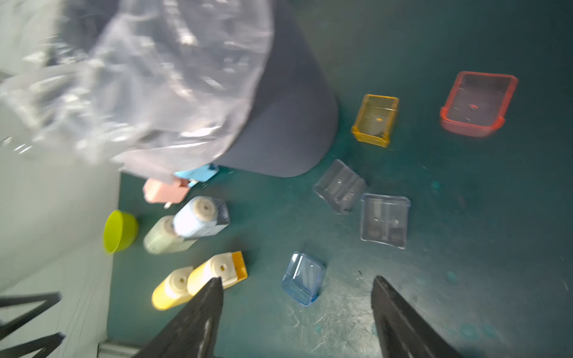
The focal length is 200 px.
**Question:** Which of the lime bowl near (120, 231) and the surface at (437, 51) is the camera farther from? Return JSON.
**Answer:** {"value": "lime bowl near (120, 231)"}

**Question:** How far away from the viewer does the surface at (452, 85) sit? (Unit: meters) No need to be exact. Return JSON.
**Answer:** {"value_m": 0.27}

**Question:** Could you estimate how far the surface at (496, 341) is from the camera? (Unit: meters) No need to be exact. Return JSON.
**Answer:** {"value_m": 0.21}

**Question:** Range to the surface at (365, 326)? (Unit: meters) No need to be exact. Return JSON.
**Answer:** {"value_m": 0.27}

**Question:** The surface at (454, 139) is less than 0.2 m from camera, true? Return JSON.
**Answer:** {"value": false}

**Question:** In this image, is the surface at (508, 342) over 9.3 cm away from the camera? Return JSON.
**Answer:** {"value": true}

